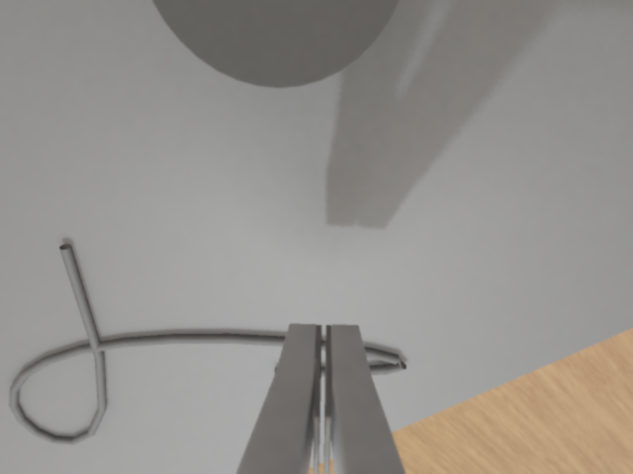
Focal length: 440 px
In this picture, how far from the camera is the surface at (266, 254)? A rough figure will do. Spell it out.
Fifteen centimetres.
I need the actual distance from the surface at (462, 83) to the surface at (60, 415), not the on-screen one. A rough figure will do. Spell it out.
Twenty-three centimetres.
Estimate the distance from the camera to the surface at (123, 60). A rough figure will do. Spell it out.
Twelve centimetres.
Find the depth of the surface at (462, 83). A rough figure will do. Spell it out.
Twelve centimetres.
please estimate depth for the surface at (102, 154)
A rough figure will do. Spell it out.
Fourteen centimetres.
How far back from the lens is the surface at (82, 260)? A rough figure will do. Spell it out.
Sixteen centimetres.
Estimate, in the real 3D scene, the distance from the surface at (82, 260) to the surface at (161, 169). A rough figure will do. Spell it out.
Five centimetres.
